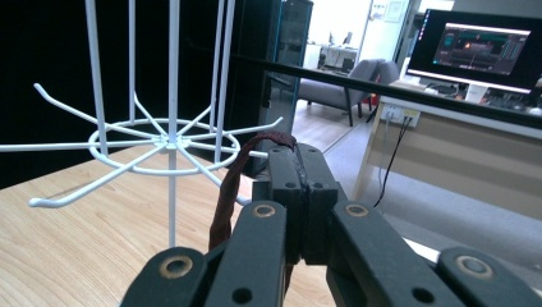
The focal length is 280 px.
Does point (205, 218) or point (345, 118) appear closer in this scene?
point (205, 218)

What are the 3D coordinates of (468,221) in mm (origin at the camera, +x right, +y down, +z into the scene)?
(1283, 445, 1785)

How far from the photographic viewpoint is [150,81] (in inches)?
49.22

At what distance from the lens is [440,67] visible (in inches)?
59.89

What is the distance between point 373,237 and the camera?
0.207ft

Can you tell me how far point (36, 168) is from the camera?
806 millimetres

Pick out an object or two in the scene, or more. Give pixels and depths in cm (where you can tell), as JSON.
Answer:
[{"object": "monitor", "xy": [486, 49], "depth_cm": 141.2}, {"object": "strap", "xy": [224, 192]}]

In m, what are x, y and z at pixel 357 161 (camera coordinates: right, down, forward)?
(0.749, 0.074, 2.397)

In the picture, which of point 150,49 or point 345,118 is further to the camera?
point 345,118

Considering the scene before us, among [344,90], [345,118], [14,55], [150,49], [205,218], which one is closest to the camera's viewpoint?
[205,218]

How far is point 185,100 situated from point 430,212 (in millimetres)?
1690

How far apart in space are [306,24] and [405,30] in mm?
2975

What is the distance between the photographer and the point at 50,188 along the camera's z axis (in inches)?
18.03

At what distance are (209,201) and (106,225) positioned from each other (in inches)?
6.12

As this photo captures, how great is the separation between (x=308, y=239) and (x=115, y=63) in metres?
1.17

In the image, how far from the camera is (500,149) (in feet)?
4.01

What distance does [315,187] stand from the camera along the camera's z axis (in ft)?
0.27

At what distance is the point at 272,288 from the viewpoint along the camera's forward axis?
0.05 meters
